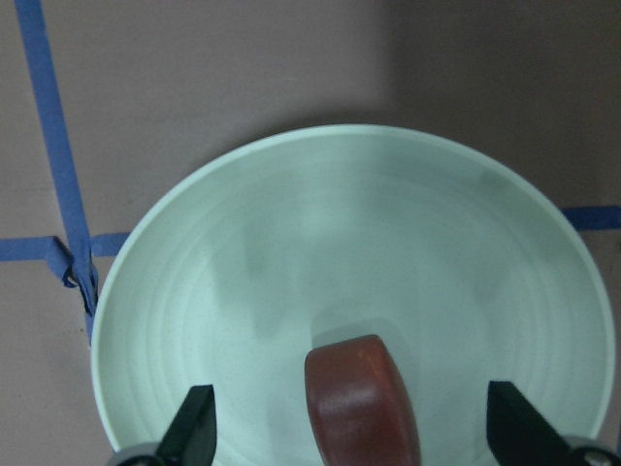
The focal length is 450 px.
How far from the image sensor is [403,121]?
172 millimetres

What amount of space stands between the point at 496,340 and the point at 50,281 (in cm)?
19.1

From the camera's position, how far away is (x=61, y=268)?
0.627ft

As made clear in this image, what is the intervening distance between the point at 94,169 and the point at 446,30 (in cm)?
14.5

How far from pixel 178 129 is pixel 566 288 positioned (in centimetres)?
15.9

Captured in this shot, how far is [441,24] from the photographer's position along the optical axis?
162 millimetres

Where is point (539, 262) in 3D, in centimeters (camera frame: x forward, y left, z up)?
(16.7, -8.4, -1.0)

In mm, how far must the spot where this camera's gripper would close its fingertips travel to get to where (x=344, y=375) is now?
9

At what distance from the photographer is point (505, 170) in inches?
5.80

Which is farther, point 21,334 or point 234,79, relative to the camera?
point 21,334

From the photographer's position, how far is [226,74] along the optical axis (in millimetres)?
169

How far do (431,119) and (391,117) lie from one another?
1.5 cm

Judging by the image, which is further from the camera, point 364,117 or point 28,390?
point 28,390

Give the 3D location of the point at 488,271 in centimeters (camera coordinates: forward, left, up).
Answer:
(17.7, -6.9, -1.4)

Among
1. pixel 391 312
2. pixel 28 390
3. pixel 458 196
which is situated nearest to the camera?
pixel 458 196

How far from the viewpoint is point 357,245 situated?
180 mm

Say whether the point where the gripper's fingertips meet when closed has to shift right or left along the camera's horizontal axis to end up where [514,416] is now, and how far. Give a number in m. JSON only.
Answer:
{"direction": "right", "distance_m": 0.044}

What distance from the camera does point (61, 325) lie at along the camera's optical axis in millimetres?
199

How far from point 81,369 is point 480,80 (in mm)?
209

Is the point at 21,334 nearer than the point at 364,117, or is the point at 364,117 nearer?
the point at 364,117

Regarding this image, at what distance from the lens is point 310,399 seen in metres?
0.167

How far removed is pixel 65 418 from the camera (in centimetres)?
21.2

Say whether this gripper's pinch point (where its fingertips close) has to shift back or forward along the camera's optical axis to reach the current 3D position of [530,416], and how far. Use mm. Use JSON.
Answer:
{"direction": "back", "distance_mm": 39}

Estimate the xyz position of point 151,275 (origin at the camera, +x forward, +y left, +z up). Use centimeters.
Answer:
(17.2, 6.2, -1.5)

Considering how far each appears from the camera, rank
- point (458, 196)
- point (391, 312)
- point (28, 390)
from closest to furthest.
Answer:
point (458, 196) < point (391, 312) < point (28, 390)

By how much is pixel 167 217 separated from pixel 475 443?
164mm

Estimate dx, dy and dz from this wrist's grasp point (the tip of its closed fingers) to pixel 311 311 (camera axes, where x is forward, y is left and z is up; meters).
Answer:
(0.029, 0.013, 0.025)
